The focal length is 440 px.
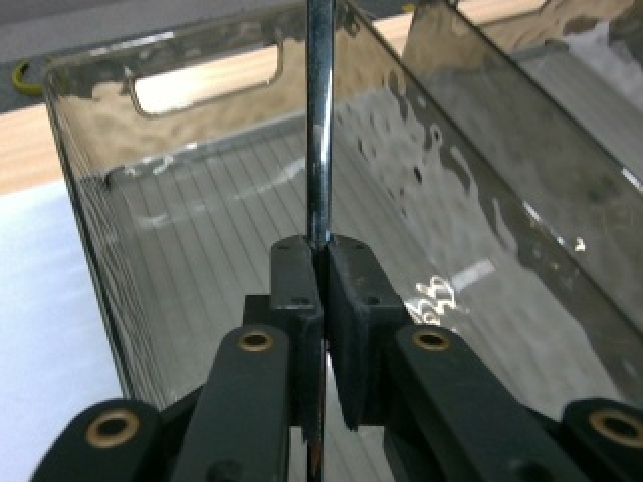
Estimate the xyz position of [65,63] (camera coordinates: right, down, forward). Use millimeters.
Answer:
(-117, -82, 189)

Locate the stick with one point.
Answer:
(318,121)

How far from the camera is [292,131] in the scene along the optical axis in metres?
0.28

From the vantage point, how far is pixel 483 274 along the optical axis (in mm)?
203

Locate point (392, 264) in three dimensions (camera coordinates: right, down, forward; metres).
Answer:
(0.037, 0.012, 0.234)

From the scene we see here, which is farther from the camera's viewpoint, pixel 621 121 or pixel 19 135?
pixel 621 121

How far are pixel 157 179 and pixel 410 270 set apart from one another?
0.15 metres

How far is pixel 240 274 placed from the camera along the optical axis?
0.22 m

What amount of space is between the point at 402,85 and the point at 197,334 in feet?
0.50

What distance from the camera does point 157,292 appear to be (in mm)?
213

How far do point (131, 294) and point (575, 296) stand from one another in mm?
177

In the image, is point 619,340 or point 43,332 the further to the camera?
point 43,332

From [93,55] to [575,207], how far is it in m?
0.23

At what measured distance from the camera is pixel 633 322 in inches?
5.85

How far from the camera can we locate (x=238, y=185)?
0.823 ft

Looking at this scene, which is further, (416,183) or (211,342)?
(416,183)

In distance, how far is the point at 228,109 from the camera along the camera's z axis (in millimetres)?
257

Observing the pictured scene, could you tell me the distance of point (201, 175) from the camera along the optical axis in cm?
25.3
